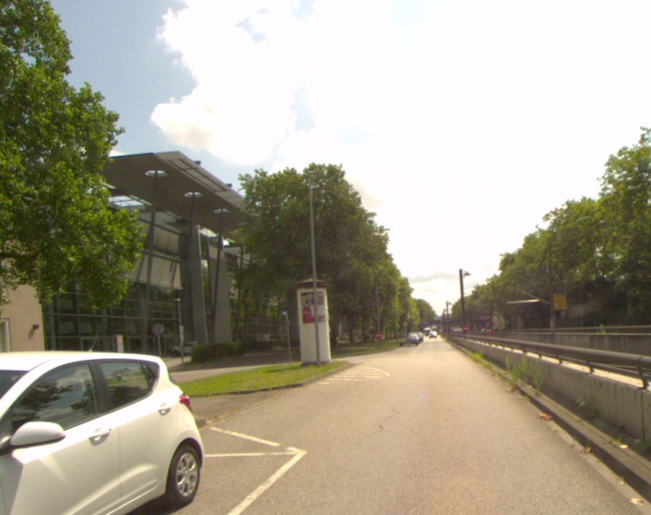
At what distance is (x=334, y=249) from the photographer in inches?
2082

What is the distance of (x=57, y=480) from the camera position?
383 cm

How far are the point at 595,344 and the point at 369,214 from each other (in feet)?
84.5

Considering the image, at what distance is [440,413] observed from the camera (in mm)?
10365

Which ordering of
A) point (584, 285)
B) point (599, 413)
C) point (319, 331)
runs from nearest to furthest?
point (599, 413)
point (319, 331)
point (584, 285)

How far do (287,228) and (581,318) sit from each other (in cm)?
4527

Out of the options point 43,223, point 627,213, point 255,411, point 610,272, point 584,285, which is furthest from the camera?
point 584,285

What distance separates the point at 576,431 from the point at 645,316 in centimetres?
5368

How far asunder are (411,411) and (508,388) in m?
4.04

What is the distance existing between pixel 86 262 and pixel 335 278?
30.8 metres

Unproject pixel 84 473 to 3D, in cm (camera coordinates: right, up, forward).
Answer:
(-162, -152, 407)

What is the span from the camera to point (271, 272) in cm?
5045

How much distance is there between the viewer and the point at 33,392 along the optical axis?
4.09 m

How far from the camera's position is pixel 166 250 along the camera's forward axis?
73135mm

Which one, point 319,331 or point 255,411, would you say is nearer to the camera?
point 255,411

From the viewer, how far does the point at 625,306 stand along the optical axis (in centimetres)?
6190

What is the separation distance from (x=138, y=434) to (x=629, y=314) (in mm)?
60556

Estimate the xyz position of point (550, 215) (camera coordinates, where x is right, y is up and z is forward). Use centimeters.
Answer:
(2928, 565, 6809)

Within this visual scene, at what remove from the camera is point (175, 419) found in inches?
212

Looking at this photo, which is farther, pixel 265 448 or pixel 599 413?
pixel 265 448

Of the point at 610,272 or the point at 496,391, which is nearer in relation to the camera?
the point at 496,391

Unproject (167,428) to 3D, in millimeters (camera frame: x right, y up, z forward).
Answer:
(-1367, -1557, 5194)

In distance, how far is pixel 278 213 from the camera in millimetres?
52365
